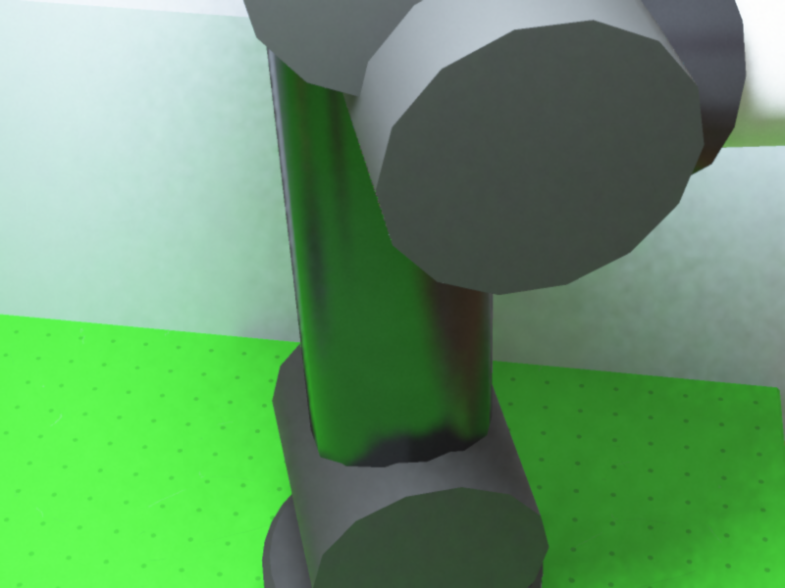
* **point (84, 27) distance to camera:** 72.5 cm.
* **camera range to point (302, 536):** 63.1 cm.
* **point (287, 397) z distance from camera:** 66.3 cm.
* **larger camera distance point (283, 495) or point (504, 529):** Point (283, 495).
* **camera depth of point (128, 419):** 80.7 cm.
